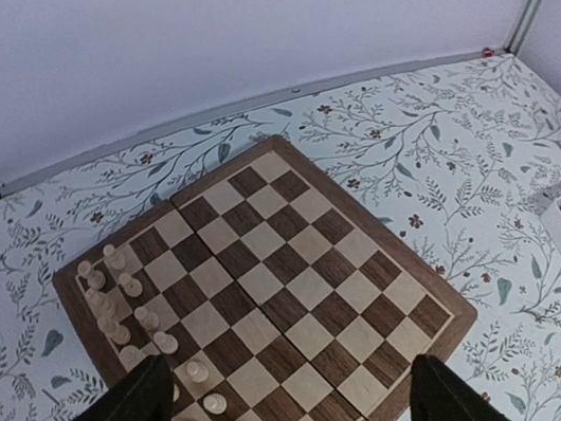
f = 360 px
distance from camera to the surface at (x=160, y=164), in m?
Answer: roughly 0.404 m
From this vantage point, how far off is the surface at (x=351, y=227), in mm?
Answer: roughly 338 mm
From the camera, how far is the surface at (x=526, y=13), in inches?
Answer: roughly 22.0 in
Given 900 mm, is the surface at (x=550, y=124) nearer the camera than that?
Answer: yes
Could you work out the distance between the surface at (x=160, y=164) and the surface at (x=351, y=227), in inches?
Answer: roughly 9.0 in
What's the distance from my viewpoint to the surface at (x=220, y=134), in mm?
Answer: roughly 433 mm
